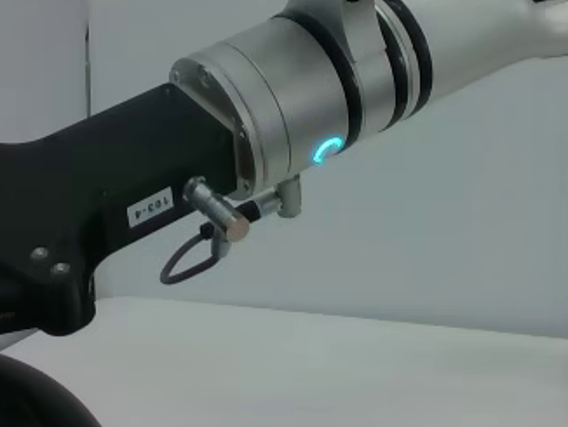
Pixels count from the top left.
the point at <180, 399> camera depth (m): 0.679
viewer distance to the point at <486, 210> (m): 0.837
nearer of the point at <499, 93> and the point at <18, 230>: point at <18, 230>
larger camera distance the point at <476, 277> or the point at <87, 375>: point at <476, 277>
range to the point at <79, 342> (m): 0.802
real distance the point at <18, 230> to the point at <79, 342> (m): 0.495
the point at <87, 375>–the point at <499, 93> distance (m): 0.371
